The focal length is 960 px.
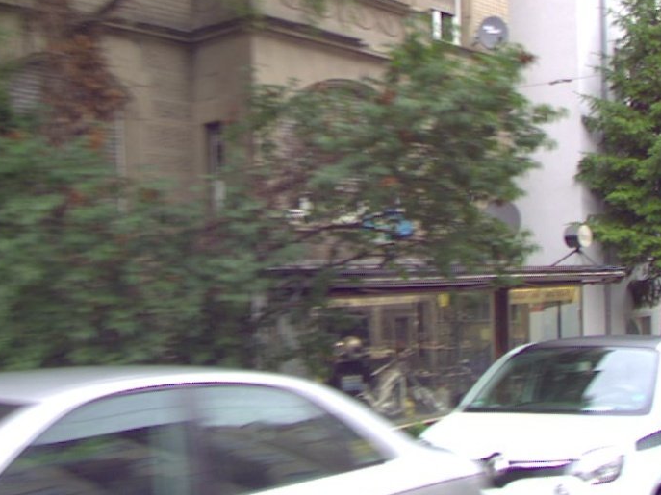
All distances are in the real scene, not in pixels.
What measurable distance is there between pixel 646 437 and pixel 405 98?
305 centimetres

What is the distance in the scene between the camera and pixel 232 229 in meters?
8.48

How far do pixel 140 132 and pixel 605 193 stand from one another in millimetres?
13043

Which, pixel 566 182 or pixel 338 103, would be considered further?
pixel 566 182

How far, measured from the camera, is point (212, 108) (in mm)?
12945

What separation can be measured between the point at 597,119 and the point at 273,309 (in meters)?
14.3

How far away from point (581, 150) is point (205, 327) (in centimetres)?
1494

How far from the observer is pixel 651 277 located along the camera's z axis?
22.8 metres

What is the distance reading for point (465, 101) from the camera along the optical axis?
26.2 ft

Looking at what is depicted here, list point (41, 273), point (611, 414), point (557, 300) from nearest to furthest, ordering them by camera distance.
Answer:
point (611, 414), point (41, 273), point (557, 300)

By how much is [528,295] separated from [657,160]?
5.06 meters

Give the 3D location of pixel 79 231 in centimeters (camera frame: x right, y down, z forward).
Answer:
(-202, -13, 748)

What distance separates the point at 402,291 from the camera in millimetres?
13165

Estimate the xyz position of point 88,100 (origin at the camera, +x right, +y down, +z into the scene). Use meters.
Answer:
(-2.43, -1.41, 9.37)

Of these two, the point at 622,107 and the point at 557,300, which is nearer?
the point at 557,300

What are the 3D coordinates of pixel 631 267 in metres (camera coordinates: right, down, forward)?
(6.46, 0.46, 22.07)

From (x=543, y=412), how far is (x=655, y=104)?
54.2ft

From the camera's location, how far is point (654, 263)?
21.2 m

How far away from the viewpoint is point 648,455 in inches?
234

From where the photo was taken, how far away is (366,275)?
1236cm

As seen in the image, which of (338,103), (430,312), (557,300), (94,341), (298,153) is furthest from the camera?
(557,300)

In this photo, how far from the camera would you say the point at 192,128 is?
13059 mm

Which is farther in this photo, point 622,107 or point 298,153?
point 622,107
